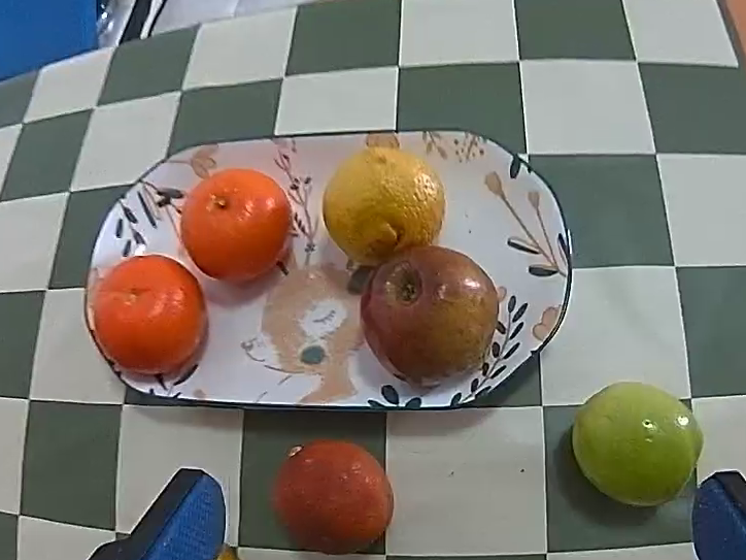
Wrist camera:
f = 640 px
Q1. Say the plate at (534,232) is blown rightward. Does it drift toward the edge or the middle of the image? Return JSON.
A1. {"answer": "the edge"}

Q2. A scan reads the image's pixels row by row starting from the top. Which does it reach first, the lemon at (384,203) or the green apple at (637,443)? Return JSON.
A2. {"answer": "the lemon"}

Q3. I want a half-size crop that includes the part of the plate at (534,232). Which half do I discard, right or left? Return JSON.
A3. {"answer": "left"}

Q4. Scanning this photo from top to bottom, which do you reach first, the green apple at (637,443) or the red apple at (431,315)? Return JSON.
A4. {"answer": "the red apple"}

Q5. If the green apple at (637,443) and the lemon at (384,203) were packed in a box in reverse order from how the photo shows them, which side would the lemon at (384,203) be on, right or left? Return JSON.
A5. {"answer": "right"}

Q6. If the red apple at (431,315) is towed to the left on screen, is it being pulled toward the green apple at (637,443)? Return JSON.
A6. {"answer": "no"}

